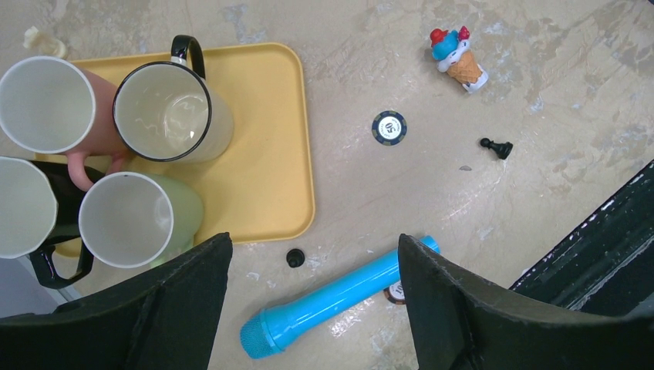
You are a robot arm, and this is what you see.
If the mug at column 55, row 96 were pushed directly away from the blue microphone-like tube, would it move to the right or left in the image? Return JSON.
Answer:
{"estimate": "left"}
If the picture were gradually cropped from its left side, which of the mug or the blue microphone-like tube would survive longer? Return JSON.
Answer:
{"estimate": "the blue microphone-like tube"}
